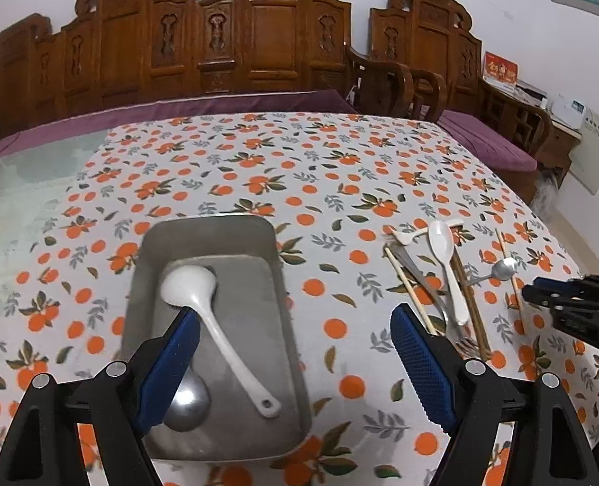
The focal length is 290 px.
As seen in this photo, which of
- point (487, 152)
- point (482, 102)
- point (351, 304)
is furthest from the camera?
point (482, 102)

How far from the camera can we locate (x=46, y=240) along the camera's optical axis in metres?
0.287

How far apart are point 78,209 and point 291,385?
38.1 cm

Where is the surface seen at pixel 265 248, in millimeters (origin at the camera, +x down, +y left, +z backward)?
(6, 34, -286)

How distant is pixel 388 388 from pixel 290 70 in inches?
49.42

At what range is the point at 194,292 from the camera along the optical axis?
0.240m

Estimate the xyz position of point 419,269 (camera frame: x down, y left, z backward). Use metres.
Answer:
(0.031, -0.135, -0.309)

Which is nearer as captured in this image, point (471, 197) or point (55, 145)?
point (471, 197)

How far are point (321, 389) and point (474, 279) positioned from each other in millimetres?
225

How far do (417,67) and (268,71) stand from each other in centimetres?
74.4

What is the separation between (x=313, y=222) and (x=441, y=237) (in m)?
0.163

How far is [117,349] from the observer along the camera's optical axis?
20.9cm

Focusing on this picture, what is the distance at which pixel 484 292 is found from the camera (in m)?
0.289

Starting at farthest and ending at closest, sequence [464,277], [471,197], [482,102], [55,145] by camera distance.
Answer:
1. [482,102]
2. [55,145]
3. [471,197]
4. [464,277]

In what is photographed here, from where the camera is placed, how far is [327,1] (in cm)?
96.2

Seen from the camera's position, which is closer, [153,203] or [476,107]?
[153,203]

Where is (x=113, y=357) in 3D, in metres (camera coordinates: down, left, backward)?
(0.102, 0.162, -0.203)

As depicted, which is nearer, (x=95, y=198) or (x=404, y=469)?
(x=404, y=469)

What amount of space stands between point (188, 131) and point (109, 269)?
370 millimetres

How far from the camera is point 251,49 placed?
1038mm

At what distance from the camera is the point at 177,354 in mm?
89

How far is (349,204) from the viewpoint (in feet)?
1.269

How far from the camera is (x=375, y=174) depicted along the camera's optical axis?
0.454 metres
